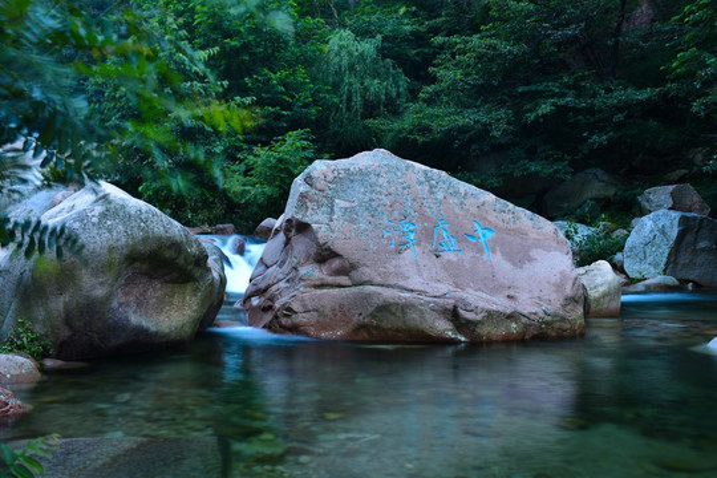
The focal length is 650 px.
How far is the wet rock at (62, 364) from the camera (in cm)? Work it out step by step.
Edge pixels: (42, 364), (89, 364)
Real size ≈ 38.4 cm
Size in pixels = 89 - 42 = 47 px
Distance from the camera = focal length × real size / size in pixels = 650 × 38.4 / 47 = 531.1 cm
